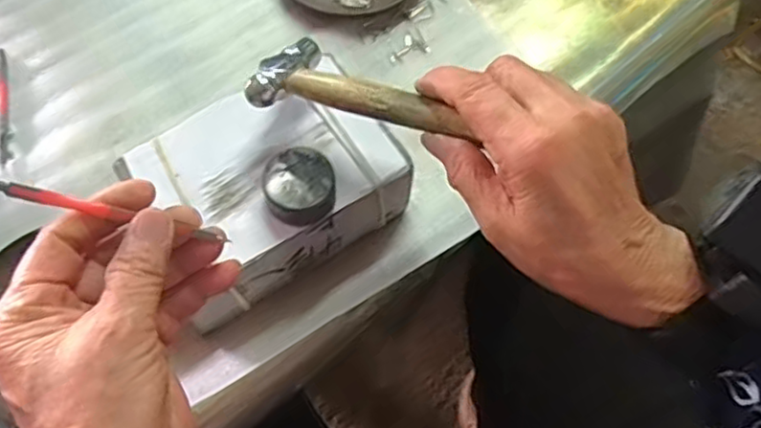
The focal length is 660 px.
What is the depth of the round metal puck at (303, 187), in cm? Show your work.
Endpoints: (298, 146), (298, 227)
True size ≈ 4.3 cm
Size in the image = 227 − 146 = 81 px
Depth = focal length × true size / size in the image = 660 × 4.3 / 81 = 35.0 cm
